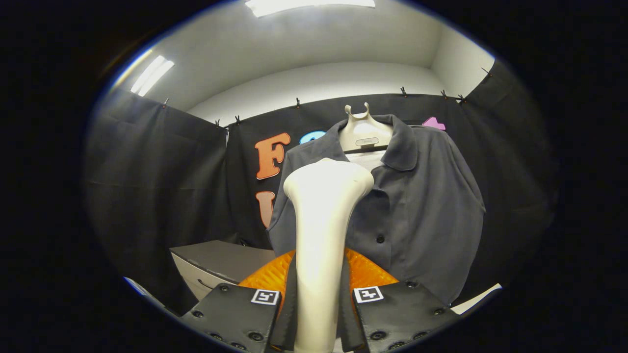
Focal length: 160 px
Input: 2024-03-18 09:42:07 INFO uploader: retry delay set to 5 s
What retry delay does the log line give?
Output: 5 s
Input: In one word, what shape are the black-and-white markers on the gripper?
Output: Square
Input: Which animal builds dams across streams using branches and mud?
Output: Beavers build dams from branches and mud.
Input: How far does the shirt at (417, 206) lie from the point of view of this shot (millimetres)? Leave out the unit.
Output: 277
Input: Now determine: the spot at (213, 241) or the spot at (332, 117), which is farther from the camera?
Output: spot at (332, 117)
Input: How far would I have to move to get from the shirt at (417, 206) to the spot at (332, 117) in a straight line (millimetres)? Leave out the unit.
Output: 988
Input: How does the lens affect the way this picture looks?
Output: It gives a wide fisheye view with curved distortion and dark corners.
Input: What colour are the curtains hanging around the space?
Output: Black
